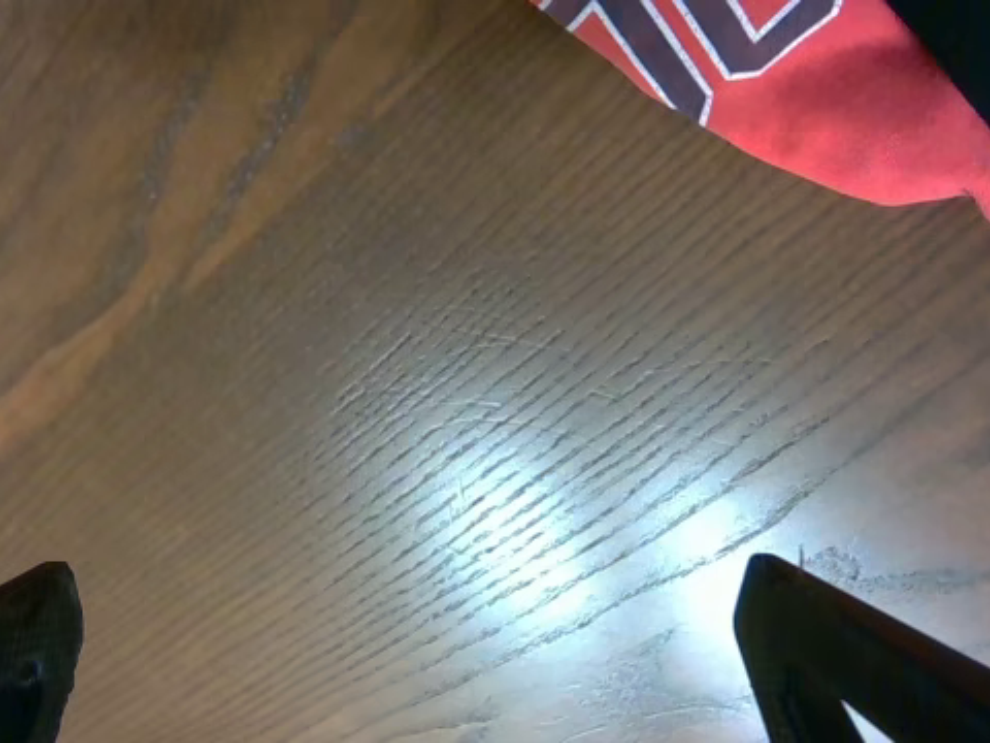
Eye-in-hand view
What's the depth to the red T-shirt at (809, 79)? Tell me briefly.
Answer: 15.4cm, roughly.
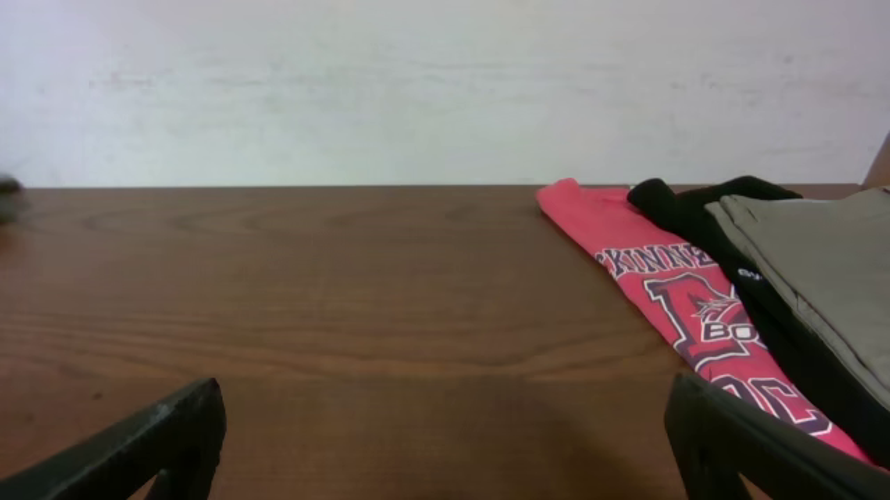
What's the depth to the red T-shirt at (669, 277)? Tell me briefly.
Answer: 40.6cm, roughly.
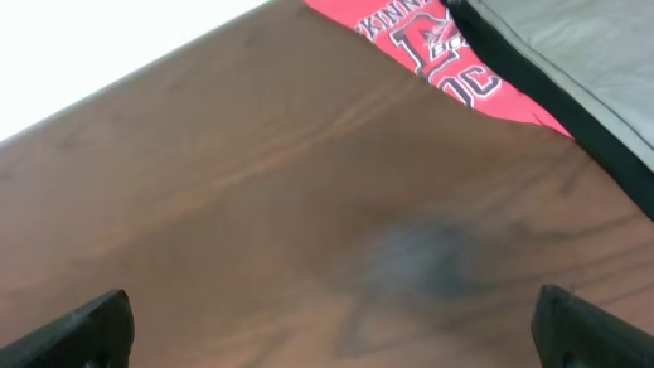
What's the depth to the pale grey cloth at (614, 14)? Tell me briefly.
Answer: 39.4cm, roughly.
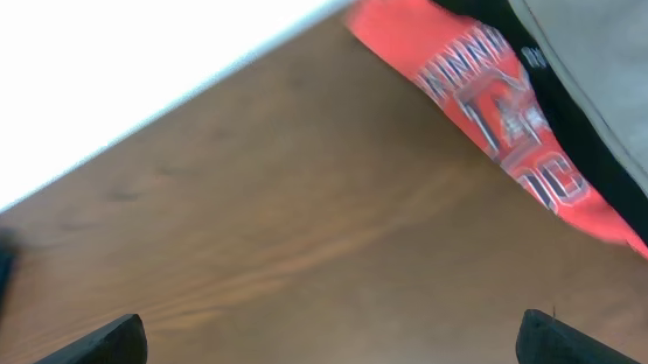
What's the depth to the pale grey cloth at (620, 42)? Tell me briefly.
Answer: 37.1cm, roughly.
